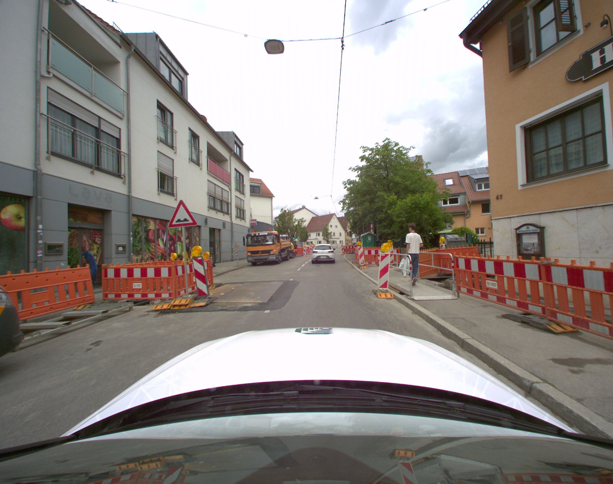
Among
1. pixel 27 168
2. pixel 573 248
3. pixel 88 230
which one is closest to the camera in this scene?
pixel 573 248

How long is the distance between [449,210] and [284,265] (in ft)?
74.3

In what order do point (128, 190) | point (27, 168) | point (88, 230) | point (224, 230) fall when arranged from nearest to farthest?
point (27, 168)
point (88, 230)
point (128, 190)
point (224, 230)

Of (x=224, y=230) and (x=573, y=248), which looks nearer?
(x=573, y=248)

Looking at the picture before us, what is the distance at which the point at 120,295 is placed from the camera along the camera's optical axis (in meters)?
6.49

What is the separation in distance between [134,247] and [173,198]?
3.91 metres

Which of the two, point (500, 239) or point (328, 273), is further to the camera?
point (328, 273)

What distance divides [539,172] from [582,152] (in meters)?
0.76

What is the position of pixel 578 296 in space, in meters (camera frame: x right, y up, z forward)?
(5.54, -1.14, 4.75)

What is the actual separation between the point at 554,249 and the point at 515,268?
6.58 ft

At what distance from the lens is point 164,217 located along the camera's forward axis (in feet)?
40.9

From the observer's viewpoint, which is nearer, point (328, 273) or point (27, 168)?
point (27, 168)

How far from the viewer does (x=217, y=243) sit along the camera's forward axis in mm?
18978

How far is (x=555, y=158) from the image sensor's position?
5336 millimetres

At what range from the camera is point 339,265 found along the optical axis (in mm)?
15169

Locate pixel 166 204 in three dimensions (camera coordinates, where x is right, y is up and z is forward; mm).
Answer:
(-8049, 2003, 12804)

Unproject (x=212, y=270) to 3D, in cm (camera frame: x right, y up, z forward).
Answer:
(-367, -107, 851)

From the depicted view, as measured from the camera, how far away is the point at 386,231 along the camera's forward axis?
15.2 m

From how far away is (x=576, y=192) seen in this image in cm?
472

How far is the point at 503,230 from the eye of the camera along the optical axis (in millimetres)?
6121

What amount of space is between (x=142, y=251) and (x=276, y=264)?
8.34 meters

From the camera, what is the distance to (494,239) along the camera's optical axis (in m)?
6.34

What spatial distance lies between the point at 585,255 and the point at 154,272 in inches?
396
